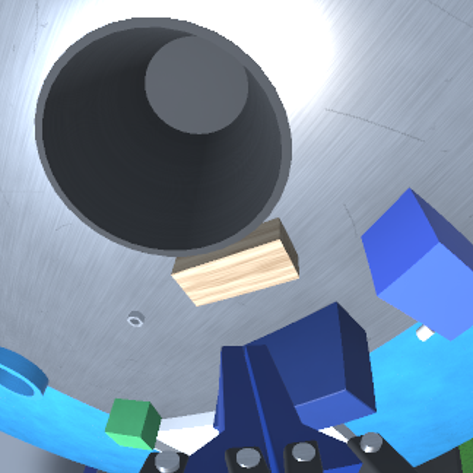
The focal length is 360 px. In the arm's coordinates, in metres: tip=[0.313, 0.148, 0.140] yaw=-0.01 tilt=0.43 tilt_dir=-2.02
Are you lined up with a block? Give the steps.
Block: pixel (240, 266)
Going straight down, the gripper lands at: (256, 175)
Error right in the image ≈ -0.003 m
Error up in the image ≈ -0.051 m
Image right, in the arm's axes = (cos(yaw), sin(yaw)) = (cos(-0.01), sin(-0.01)) = (1.000, -0.010)
Image up, in the arm's axes = (-sin(yaw), cos(yaw)) = (0.010, 1.000)
Move = error right × image right + error up × image up = -0.003 × (1.000, -0.010) + (-0.051) × (0.010, 1.000) = (-0.004, -0.051) m
Target = tip + move = (0.313, 0.148) + (-0.004, -0.051) = (0.309, 0.097) m
Length of the move = √((-0.004)² + (-0.051)²) = 0.051 m
Lined up (within 0.02 m)? 0.051 ≥ 0.02, so no
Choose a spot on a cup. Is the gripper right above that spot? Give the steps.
Cup: pixel (164, 136)
Going straight down, the gripper lands at: (256, 175)
Error right in the image ≈ -0.049 m
Error up in the image ≈ 0.026 m
Image right, in the arm's axes = (cos(yaw), sin(yaw)) = (cos(-0.01), sin(-0.01)) = (1.000, -0.010)
Image up, in the arm's axes = (-sin(yaw), cos(yaw)) = (0.010, 1.000)
Move = error right × image right + error up × image up = -0.049 × (1.000, -0.010) + 0.026 × (0.010, 1.000) = (-0.049, 0.026) m
Target = tip + move = (0.313, 0.148) + (-0.049, 0.026) = (0.264, 0.174) m
Length of the move = √((-0.049)² + 0.026²) = 0.055 m
Lined up (within 0.02 m)? 0.055 ≥ 0.02, so no
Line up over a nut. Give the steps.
Nut: pixel (136, 318)
Going straight down, the gripper lands at: (256, 175)
Error right in the image ≈ -0.082 m
Error up in the image ≈ -0.139 m
Image right, in the arm's axes = (cos(yaw), sin(yaw)) = (cos(-0.01), sin(-0.01)) = (1.000, -0.010)
Image up, in the arm's axes = (-sin(yaw), cos(yaw)) = (0.010, 1.000)
Move = error right × image right + error up × image up = -0.082 × (1.000, -0.010) + (-0.139) × (0.010, 1.000) = (-0.083, -0.138) m
Target = tip + move = (0.313, 0.148) + (-0.083, -0.138) = (0.230, 0.010) m
Length of the move = √((-0.083)² + (-0.138)²) = 0.161 m
Lined up before moving (within 0.02 m)? 0.161 ≥ 0.02, so no
